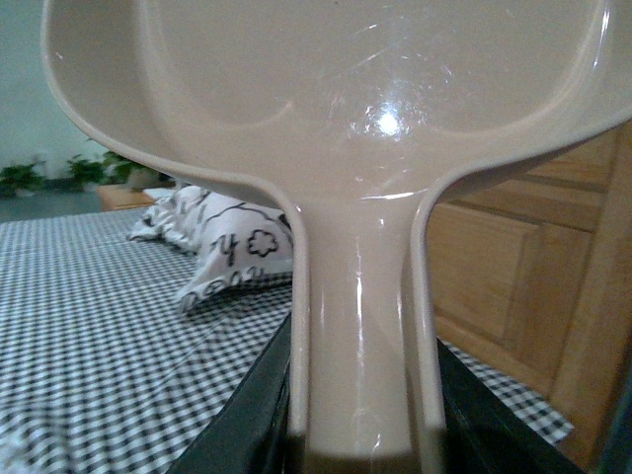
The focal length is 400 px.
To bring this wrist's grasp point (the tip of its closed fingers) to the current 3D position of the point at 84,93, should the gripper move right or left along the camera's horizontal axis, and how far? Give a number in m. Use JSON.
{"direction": "left", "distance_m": 0.092}

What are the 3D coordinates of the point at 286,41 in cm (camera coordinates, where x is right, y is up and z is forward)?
(-1.2, 8.6, 16.8)

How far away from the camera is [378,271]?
0.301ft

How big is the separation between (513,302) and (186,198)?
0.722 meters

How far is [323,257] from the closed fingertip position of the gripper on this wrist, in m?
0.020

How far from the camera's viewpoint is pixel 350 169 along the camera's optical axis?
5.83 inches

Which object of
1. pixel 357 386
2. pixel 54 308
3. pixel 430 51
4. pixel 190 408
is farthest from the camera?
pixel 54 308

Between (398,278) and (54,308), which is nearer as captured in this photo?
(398,278)

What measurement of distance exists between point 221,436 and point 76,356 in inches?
25.88

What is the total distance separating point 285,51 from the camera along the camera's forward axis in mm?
167

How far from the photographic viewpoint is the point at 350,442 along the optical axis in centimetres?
7.6

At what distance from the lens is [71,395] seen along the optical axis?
0.511m

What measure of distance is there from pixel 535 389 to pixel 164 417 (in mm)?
551

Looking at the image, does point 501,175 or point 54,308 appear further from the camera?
point 54,308

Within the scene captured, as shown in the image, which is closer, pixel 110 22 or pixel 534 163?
pixel 534 163

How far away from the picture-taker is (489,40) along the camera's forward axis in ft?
0.511

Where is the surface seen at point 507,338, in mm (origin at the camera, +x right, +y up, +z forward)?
(321, -160, 656)

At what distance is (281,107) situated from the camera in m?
0.164

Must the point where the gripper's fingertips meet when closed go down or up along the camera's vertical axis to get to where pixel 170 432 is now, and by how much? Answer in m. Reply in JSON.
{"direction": "down", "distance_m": 0.206}

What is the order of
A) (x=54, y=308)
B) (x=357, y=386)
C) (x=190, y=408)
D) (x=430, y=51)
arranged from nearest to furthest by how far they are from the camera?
(x=357, y=386) < (x=430, y=51) < (x=190, y=408) < (x=54, y=308)

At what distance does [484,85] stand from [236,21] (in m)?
0.109

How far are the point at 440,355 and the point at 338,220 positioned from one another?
0.040 m

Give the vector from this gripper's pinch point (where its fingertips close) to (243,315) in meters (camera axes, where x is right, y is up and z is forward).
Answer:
(-0.148, -0.119, 0.661)

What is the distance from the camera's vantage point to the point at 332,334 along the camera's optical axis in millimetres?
85

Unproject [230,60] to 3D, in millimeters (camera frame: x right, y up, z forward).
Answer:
(-37, 80, 172)

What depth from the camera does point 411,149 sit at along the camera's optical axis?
0.149m

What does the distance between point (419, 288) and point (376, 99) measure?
0.341ft
